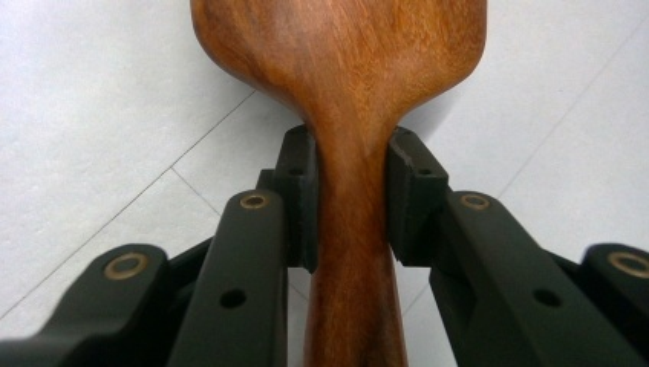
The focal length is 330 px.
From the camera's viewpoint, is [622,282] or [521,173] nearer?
[622,282]

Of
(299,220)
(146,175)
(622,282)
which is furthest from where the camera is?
(146,175)

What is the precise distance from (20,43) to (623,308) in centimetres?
17.1

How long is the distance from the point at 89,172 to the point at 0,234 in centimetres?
3.0

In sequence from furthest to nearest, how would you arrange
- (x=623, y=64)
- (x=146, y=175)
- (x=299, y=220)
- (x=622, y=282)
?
(x=623, y=64) > (x=146, y=175) > (x=299, y=220) > (x=622, y=282)

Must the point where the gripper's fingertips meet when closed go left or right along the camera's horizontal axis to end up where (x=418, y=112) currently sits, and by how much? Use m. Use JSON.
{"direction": "right", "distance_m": 0.030}

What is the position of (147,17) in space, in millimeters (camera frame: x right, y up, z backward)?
(-61, 57, -114)

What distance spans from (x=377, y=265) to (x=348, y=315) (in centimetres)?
1.4

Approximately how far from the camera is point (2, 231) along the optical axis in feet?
0.326

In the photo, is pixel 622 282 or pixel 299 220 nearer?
pixel 622 282

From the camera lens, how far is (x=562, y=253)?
0.124 metres

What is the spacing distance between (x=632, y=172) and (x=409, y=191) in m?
0.119

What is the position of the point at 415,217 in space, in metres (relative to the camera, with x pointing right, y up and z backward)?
(0.021, -0.008, -0.079)

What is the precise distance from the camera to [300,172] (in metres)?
0.081

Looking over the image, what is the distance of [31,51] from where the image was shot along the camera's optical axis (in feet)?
0.351

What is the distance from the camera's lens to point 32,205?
0.101 m

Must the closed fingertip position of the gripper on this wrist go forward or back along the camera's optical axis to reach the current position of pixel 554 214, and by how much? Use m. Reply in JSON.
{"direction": "forward", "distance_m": 0.018}

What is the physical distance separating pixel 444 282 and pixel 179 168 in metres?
0.086

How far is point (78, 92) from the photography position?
0.107 meters

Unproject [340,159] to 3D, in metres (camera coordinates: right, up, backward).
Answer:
(0.004, 0.006, -0.087)

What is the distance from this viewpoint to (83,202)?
0.103 metres

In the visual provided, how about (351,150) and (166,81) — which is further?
(166,81)

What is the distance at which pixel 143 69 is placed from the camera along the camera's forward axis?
11.1 centimetres

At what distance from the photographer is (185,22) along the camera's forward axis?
0.115m

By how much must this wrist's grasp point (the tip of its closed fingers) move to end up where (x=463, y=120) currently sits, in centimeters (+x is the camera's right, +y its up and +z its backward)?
(4.7, 1.9, -1.7)

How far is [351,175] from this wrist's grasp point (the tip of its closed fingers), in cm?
2.2

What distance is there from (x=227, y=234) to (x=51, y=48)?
0.099m
